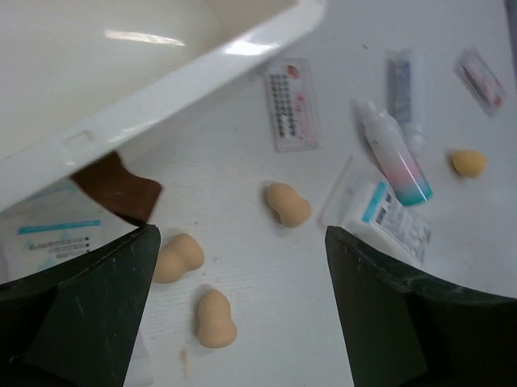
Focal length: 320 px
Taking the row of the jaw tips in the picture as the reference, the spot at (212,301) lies below it.
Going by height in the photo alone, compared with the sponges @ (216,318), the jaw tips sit higher.
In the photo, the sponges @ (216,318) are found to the left of the gripper.
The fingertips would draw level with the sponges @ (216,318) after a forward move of 2.3 centimeters.
